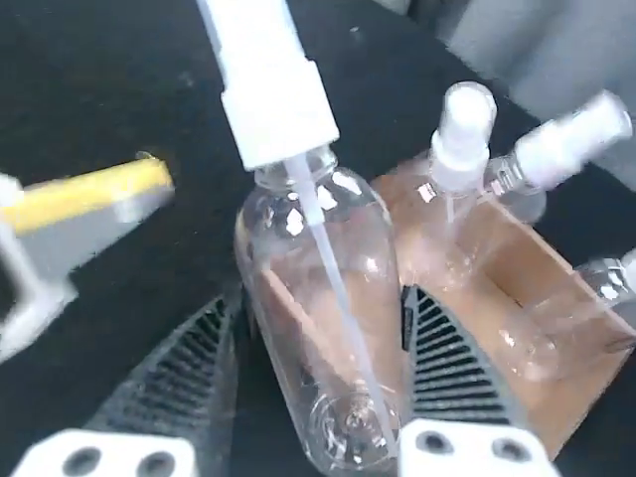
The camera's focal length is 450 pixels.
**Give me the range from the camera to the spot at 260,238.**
111 mm

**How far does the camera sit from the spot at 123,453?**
68 mm

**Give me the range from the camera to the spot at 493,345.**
279 mm

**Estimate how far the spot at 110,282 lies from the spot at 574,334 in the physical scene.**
291 mm

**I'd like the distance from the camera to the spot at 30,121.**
324 mm

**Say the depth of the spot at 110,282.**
271 mm

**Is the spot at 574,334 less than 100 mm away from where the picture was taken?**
No

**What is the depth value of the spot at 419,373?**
99 mm

